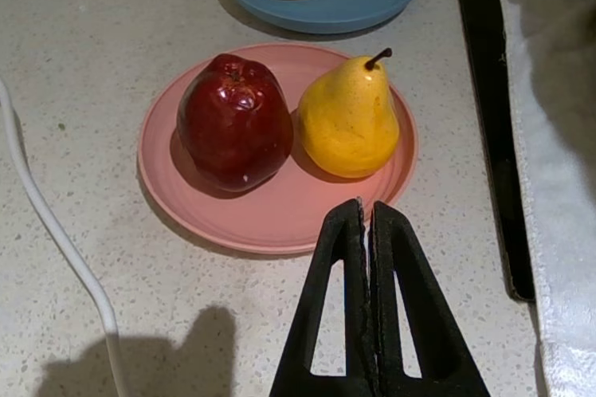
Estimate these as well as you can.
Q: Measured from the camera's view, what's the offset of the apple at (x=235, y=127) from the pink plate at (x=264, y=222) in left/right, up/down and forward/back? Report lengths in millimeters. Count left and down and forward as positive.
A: 14, -56, -42
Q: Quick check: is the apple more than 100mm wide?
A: Nope.
